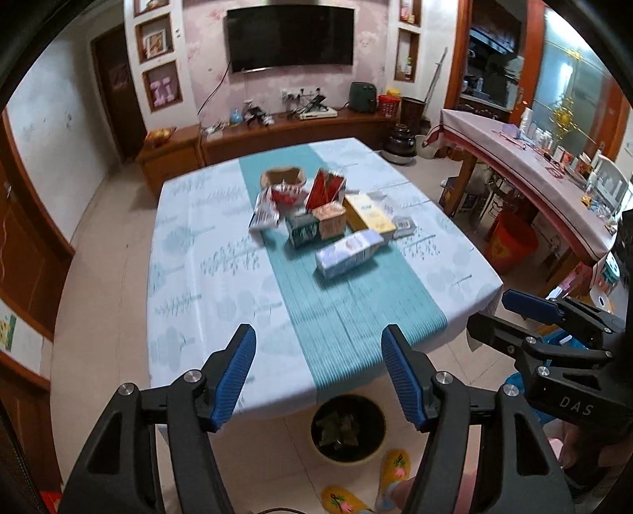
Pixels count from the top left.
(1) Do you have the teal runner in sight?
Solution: Yes.
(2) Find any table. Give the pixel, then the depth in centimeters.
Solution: (x=190, y=253), 43 centimeters
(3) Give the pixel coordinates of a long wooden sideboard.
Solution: (x=276, y=134)
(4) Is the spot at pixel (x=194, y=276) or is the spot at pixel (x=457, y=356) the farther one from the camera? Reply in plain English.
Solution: The spot at pixel (x=457, y=356) is farther.
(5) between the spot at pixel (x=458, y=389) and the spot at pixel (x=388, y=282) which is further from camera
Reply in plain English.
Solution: It would be the spot at pixel (x=388, y=282).
